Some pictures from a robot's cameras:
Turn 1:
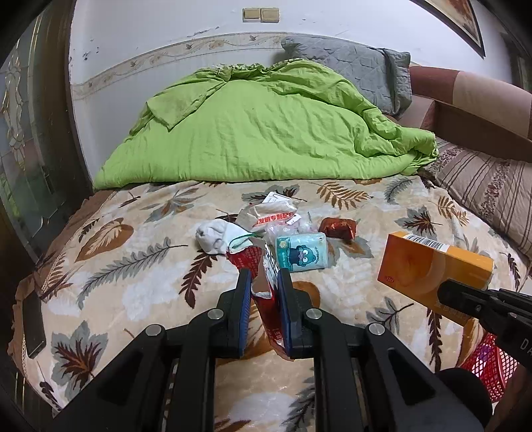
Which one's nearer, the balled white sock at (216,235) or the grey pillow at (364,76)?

Should be the balled white sock.

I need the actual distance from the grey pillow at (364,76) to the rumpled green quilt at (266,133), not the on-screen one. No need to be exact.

That's roughly 24 in.

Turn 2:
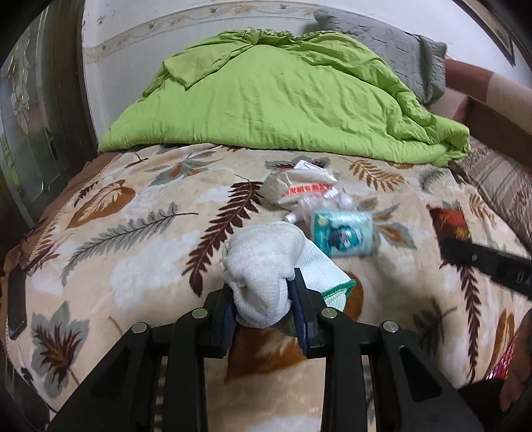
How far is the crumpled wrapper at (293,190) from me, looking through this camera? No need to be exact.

Approximately 11 in.

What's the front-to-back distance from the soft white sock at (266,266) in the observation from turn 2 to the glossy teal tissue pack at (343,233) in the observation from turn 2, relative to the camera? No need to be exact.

Just about 5 in.

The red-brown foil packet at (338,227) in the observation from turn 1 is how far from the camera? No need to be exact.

14 in or so.

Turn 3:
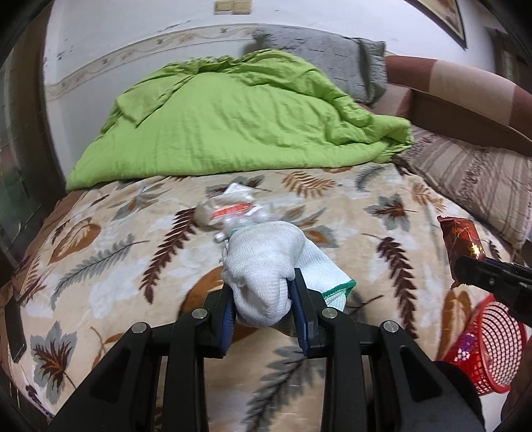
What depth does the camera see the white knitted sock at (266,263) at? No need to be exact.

The white knitted sock at (266,263) sits about 3 in away.

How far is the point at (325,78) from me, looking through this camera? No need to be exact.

25 in.

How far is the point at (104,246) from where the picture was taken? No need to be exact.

It's 12 in away.

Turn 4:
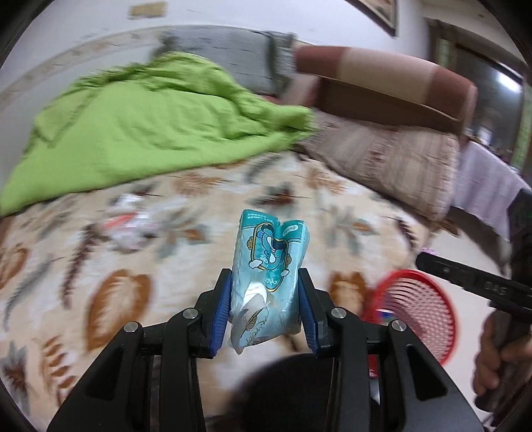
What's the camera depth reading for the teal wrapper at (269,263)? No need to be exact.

Approximately 5 in.

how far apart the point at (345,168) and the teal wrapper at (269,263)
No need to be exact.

That's roughly 24 in.

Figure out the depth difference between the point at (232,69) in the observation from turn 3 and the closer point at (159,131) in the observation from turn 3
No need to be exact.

7 in more distance.

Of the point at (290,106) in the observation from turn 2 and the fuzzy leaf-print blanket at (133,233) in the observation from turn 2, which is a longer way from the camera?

The farther one is the point at (290,106) in the observation from turn 2.

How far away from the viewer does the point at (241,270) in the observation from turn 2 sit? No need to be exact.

The depth is 3 in.

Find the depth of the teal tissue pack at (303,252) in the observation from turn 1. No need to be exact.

I'd say 12 in.

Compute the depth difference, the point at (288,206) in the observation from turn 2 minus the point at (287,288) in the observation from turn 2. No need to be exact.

Estimated 8 in.

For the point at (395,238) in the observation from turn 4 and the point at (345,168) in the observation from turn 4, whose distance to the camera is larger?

The more distant is the point at (345,168) in the observation from turn 4.

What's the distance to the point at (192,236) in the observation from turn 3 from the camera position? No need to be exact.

Close to 14 in.

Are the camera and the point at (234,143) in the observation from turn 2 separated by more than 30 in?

No.

